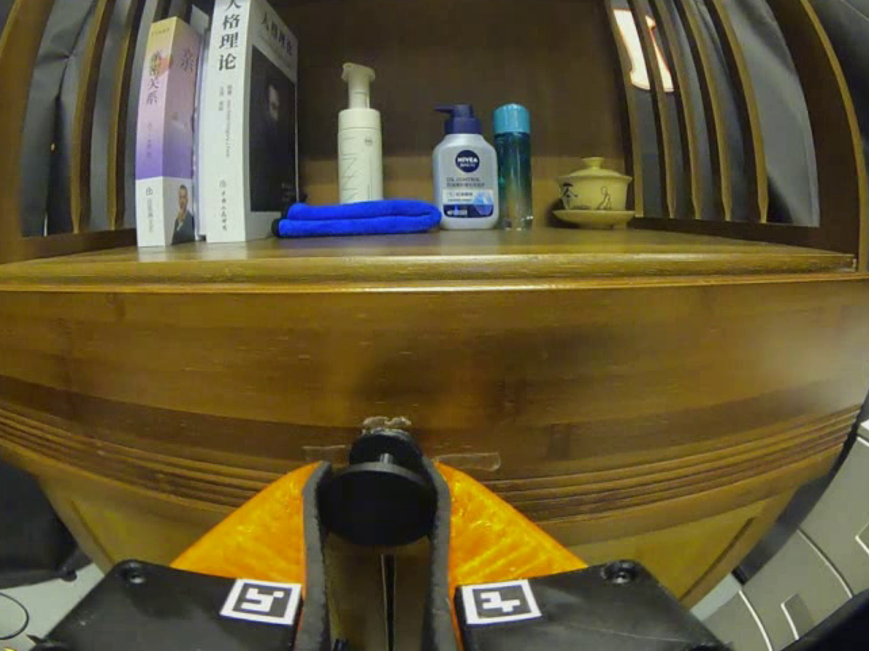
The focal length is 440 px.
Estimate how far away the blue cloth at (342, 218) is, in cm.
42.1
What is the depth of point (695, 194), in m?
0.333
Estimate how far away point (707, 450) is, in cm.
15.5
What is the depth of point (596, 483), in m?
0.162
